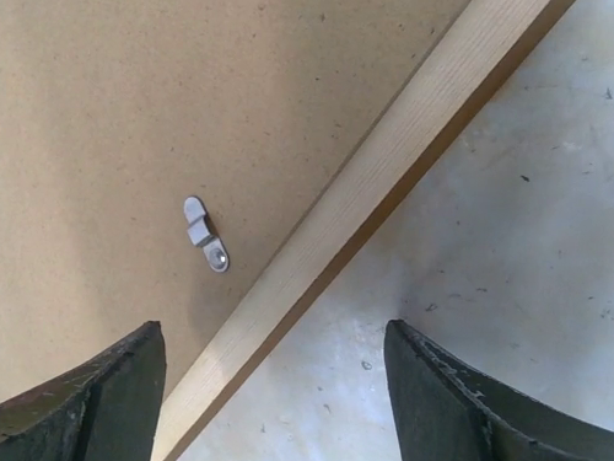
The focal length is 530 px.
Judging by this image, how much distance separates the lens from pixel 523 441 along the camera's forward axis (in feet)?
0.23

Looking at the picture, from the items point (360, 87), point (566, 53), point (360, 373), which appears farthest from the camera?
point (360, 373)

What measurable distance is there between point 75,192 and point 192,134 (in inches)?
2.63

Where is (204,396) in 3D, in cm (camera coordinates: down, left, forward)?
(6.0, 3.7, 18.7)

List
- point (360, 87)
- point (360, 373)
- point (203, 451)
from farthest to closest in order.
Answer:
point (203, 451) → point (360, 373) → point (360, 87)

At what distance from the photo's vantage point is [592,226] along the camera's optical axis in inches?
4.56

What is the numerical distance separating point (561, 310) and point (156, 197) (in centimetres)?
12.8

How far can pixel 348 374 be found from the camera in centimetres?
15.6

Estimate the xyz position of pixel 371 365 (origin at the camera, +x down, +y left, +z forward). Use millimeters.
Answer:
(39, -18, 152)

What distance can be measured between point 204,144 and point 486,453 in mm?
121

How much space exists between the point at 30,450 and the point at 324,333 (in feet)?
0.33

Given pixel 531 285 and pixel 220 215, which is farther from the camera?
pixel 220 215

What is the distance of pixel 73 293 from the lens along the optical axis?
0.22 metres

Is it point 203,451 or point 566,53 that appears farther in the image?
point 203,451

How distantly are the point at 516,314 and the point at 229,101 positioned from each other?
3.84 inches

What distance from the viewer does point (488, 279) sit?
13.0 cm

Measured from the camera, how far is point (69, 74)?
189 millimetres

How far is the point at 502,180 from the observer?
0.406 ft

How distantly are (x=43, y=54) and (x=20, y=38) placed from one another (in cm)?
1.5

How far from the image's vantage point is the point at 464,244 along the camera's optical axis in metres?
0.13

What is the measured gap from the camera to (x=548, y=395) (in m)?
0.13

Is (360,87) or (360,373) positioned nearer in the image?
(360,87)

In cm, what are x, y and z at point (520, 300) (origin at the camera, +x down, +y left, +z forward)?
(1.7, -5.1, 12.7)
